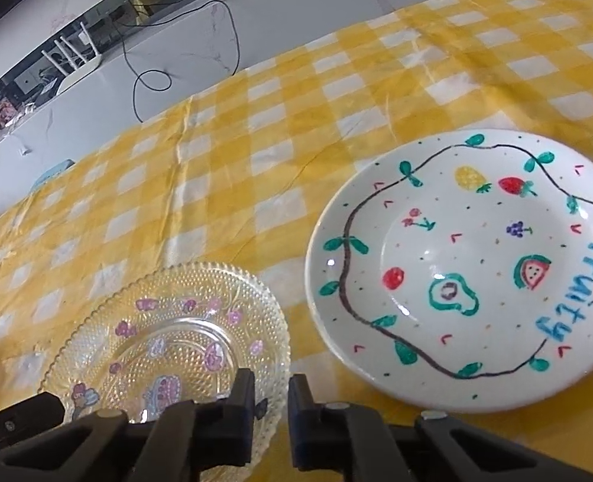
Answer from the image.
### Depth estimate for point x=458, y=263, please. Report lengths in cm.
Close to 18 cm.

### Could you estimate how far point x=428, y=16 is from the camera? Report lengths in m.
The depth is 0.36 m.

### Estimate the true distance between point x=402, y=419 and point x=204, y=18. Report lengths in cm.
139 cm

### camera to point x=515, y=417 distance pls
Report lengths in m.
Roughly 0.13 m from the viewpoint.

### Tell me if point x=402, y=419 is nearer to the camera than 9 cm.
no

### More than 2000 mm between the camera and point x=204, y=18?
no

